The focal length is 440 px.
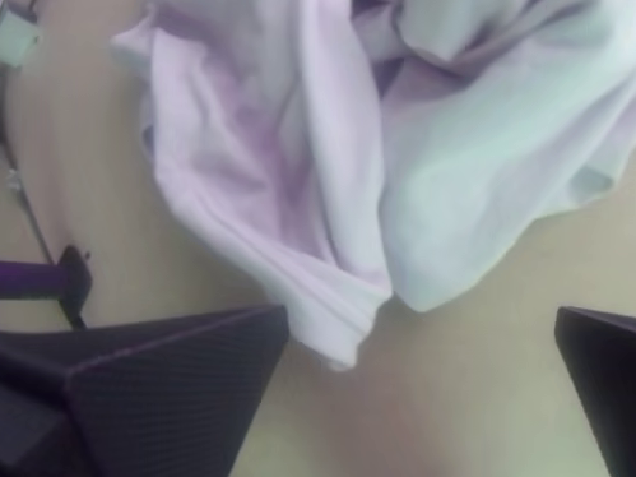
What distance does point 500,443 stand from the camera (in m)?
0.195

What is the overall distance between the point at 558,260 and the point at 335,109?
0.420 feet

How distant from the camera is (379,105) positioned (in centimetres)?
17.7

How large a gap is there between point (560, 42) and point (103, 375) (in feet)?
0.513

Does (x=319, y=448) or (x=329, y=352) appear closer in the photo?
(x=329, y=352)

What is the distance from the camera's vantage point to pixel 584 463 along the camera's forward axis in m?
0.176

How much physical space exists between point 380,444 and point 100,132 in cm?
31.2

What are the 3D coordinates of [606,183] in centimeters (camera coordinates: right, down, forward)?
(13.6, -2.5, 17.5)

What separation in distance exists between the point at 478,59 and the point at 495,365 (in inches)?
5.72

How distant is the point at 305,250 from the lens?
17.3 cm

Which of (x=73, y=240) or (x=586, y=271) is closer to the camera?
(x=586, y=271)

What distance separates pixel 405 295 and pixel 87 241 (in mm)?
270

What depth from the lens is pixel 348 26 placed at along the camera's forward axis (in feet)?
0.601

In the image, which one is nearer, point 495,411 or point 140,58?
point 495,411

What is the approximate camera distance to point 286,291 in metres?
0.161

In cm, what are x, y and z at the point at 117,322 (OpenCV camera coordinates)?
(-15.5, 6.4, 30.5)

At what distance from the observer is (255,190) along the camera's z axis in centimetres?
19.6

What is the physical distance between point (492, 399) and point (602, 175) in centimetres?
12.5

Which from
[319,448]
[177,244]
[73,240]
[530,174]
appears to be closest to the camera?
[530,174]

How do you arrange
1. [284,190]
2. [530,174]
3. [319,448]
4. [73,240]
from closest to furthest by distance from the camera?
[530,174]
[284,190]
[319,448]
[73,240]

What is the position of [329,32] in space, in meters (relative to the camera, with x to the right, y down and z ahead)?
(0.002, -0.090, 0.178)

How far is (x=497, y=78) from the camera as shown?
138 millimetres

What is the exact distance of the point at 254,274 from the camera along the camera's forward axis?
16.8 cm
